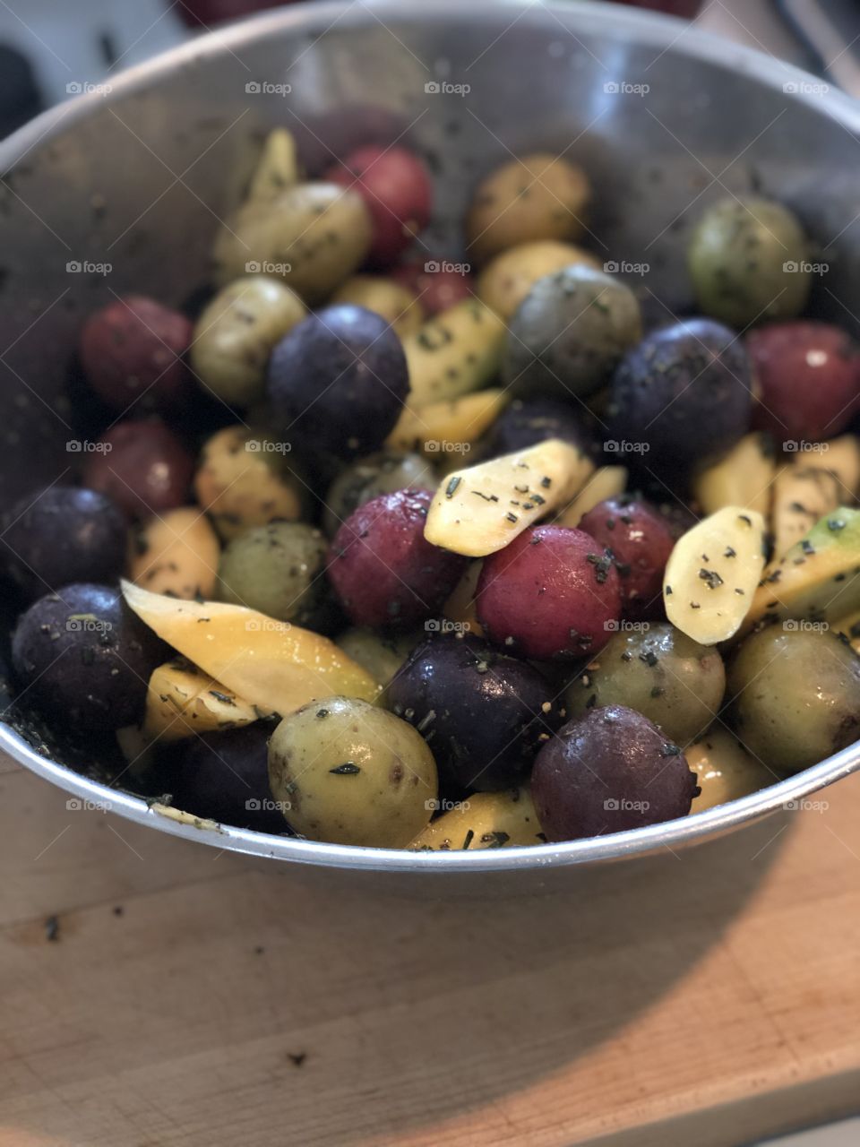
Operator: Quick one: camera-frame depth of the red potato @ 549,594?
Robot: 34.5 cm.
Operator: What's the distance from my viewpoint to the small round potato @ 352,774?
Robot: 32.6 cm.
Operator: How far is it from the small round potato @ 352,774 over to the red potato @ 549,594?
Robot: 6.3 cm.
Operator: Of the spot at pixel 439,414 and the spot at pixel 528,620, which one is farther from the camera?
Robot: The spot at pixel 439,414.
